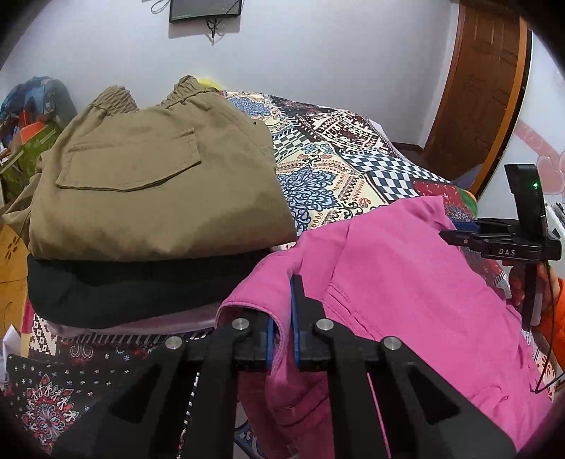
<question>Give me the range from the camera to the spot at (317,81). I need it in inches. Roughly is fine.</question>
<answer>49 in</answer>
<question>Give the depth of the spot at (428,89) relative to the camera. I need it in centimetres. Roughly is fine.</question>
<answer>144 cm</answer>
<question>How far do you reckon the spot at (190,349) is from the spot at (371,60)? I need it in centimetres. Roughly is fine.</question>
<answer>185 cm</answer>
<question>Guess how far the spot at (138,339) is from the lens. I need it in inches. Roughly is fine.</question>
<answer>6 in</answer>
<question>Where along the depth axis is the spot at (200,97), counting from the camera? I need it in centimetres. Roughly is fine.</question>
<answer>18 cm</answer>
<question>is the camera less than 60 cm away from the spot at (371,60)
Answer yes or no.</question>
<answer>No</answer>
